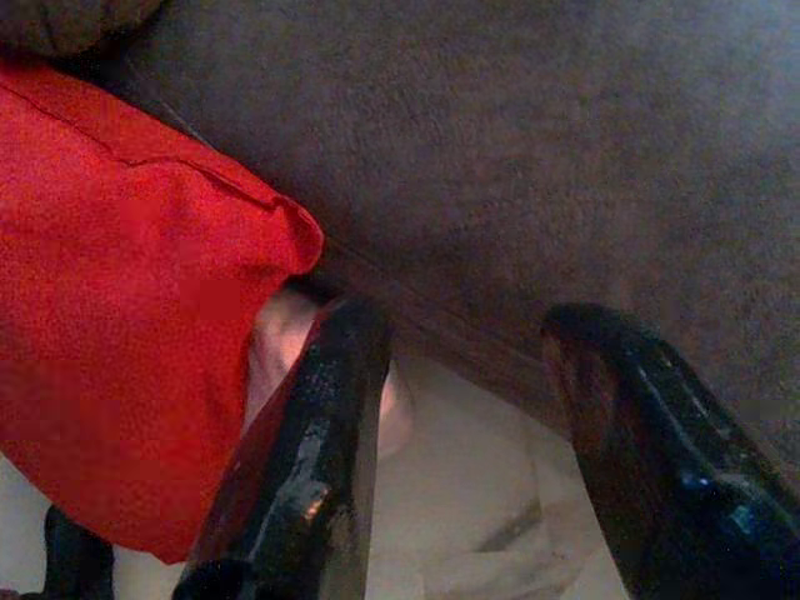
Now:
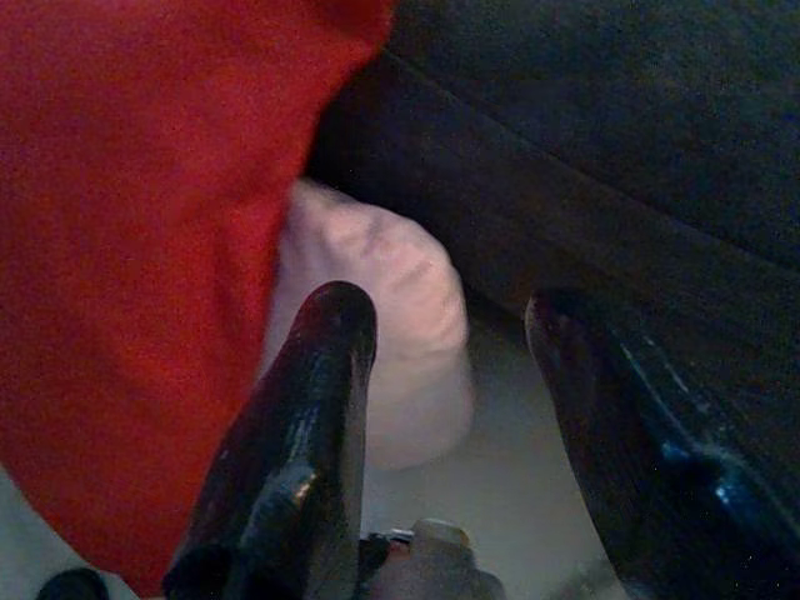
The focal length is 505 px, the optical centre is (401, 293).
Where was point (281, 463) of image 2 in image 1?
on the gripper
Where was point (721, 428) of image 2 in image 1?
on the gripper
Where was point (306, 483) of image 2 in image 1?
on the gripper
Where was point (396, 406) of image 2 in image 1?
hidden
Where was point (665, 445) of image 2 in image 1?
on the gripper
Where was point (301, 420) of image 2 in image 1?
on the gripper
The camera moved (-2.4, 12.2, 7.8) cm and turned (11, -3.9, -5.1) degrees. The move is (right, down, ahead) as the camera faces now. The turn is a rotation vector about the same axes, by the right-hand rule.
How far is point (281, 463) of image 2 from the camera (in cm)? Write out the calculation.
In image 1: it moves with the camera, so can't triangulate
Estimated depth ≈ 5.6 cm
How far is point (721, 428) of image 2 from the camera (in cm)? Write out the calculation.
In image 1: it moves with the camera, so can't triangulate
Estimated depth ≈ 5.7 cm
